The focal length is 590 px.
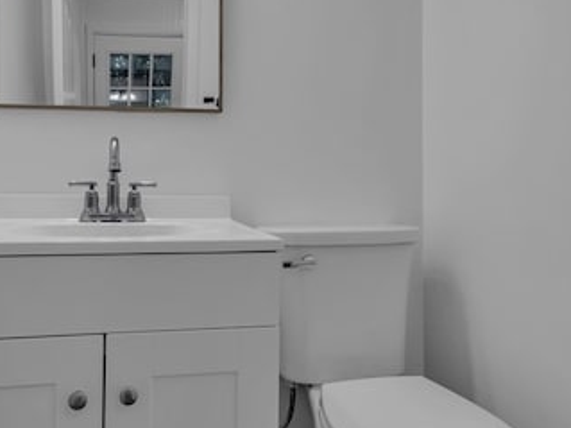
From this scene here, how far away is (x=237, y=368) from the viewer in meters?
1.06

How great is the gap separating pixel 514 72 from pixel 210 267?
0.83 meters

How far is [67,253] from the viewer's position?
96cm

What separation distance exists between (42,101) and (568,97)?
117 cm

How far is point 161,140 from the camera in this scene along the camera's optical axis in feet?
4.87

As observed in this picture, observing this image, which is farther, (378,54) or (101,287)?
(378,54)

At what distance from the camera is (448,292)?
1.63 meters

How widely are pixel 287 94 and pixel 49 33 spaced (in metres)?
0.62

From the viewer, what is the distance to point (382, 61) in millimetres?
1639

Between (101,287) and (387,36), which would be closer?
(101,287)

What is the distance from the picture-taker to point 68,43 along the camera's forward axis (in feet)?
4.59

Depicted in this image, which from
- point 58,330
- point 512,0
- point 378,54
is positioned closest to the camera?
point 58,330

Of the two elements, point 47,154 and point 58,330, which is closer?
point 58,330

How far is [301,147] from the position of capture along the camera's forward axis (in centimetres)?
159

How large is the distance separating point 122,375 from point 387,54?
111cm

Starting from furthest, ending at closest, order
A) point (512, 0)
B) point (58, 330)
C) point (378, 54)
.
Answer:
point (378, 54)
point (512, 0)
point (58, 330)

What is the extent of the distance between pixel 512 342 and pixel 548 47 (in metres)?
0.65

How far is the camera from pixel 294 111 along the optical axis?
157 cm

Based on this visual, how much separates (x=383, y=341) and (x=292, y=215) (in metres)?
0.38

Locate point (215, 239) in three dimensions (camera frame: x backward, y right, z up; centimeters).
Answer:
(-106, -13, -4)

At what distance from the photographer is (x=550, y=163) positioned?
4.15 feet

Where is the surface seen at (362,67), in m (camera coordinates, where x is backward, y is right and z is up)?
(-1.62, 0.21, 0.41)

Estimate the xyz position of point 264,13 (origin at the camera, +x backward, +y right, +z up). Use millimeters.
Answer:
(-1534, -58, 533)
